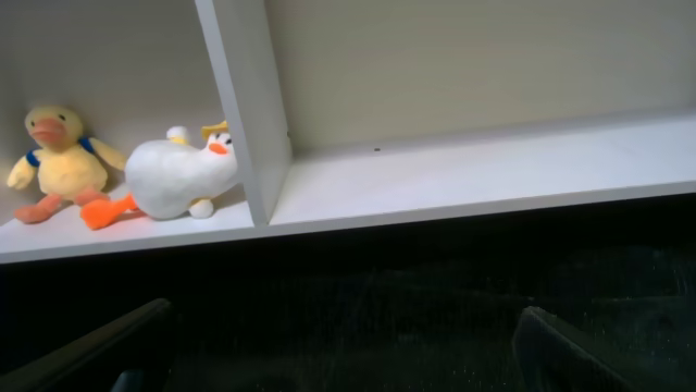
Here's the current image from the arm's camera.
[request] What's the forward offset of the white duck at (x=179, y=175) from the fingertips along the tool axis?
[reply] Roughly 0.225 m
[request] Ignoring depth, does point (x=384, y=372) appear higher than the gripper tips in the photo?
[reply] No
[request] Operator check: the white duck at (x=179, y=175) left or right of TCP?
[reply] Left
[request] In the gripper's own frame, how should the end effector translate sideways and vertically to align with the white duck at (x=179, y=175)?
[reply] Left by 0.159 m; down by 0.064 m
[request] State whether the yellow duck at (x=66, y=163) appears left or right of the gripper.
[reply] Left
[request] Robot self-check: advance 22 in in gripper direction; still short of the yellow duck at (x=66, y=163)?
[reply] No
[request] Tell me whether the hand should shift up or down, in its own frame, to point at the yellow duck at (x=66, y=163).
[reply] Down
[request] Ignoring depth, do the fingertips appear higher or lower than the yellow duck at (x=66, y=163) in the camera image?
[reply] Lower
